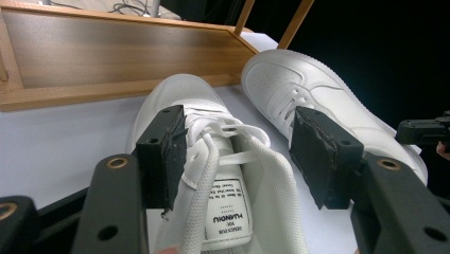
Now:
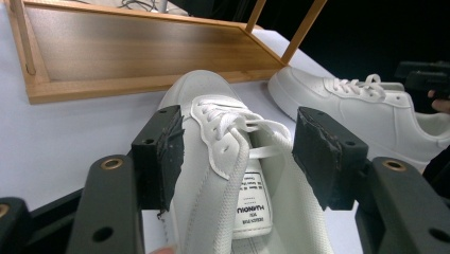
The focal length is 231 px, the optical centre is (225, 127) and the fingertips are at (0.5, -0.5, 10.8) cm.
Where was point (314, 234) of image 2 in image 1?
[291, 243]
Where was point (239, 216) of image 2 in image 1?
[215, 226]
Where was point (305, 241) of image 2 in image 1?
[282, 252]
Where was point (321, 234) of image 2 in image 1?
[298, 243]
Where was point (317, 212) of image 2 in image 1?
[295, 220]
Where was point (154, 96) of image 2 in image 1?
[135, 102]
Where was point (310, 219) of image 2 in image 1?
[287, 228]
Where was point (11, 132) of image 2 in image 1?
out of view
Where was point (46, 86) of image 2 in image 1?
[19, 92]
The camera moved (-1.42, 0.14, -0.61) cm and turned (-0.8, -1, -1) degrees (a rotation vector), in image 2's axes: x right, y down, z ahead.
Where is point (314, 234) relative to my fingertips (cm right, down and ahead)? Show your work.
In image 1: (291, 243)
Lens distortion: small
Corrected for the turn = (291, 243) rotated by (0.8, 1, 1) degrees = (293, 241)
Shift in x = 293 - 314 = -21 px
Pixels from centre = 293 - 225 = 68 px
Depth = (focal length * move right - pixels from centre * move ahead) / shift = (231 * (-1.42) - 68 * (-0.61)) / (-21) = (-328.02 - (-41.48)) / (-21) = -286.54 / (-21) = 13.6 cm
Right of the camera = (x - centre x) * depth / focal length = (314 - 225) * 13.6 / 231 = 5.2 cm
Down from the camera = (y - centre y) * depth / focal length = (234 - 127) * 13.6 / 231 = 6.3 cm
Offset = (right, down, depth) - fingertips = (5.2, 6.3, 13.6) - (0.5, -0.5, 10.8) = (4.7, 6.8, 2.8) cm
Is that point where the fingertips would close? no
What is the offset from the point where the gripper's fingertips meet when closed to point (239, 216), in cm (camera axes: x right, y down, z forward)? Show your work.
In image 1: (215, 226)
Lens distortion: small
Corrected for the turn = (215, 226) rotated by (0.8, 1, 1) degrees = (217, 222)
Shift in x = 217 - 239 = -22 px
Pixels from centre = 217 - 225 = -8 px
Depth = (focal length * move right - pixels from centre * move ahead) / shift = (231 * (-1.42) - (-8) * (-0.61)) / (-22) = (-328.02 - 4.88) / (-22) = -332.9 / (-22) = 15.1 cm
Right of the camera = (x - centre x) * depth / focal length = (239 - 225) * 15.1 / 231 = 0.9 cm
Down from the camera = (y - centre y) * depth / focal length = (216 - 127) * 15.1 / 231 = 5.8 cm
Offset = (right, down, depth) - fingertips = (0.9, 5.8, 15.1) - (0.5, -0.5, 10.8) = (0.4, 6.3, 4.3) cm
Is that point where the fingertips would close? no
